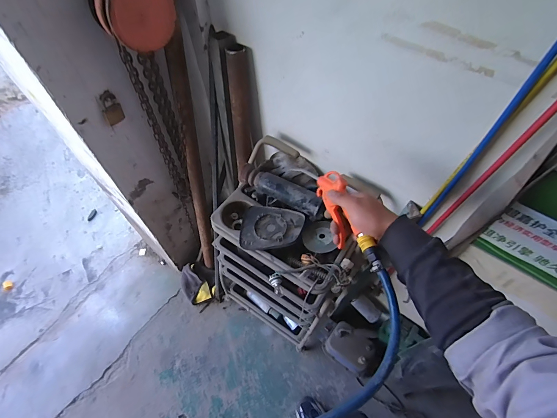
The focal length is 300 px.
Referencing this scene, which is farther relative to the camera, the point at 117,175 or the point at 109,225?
the point at 109,225

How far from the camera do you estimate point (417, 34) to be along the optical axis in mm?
484

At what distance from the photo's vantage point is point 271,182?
0.82 metres

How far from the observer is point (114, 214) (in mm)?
1761

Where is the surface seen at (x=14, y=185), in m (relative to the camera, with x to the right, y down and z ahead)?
(-1.707, -0.154, 1.950)

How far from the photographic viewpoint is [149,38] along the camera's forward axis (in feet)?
2.03

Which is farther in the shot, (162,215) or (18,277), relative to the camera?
(18,277)

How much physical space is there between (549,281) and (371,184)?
0.42 m

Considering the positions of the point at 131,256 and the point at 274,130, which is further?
the point at 131,256

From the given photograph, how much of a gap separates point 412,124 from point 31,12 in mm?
748

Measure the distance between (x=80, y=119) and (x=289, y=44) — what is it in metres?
0.52

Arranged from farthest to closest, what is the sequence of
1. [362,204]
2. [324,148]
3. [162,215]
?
1. [162,215]
2. [324,148]
3. [362,204]

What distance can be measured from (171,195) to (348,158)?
26.30 inches

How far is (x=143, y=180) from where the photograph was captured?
3.232 feet

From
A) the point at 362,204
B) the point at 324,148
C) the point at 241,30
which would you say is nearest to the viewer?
the point at 362,204

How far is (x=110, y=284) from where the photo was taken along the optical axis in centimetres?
150.9

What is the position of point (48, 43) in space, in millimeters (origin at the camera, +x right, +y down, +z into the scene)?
(-451, -325, 592)

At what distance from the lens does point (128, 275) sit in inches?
59.54

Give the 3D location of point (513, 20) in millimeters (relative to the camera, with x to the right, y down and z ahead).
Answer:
(324, -261, 417)

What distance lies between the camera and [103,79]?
707 mm

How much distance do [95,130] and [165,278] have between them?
0.90m

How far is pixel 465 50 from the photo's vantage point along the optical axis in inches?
17.94

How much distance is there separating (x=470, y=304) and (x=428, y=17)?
41.9cm
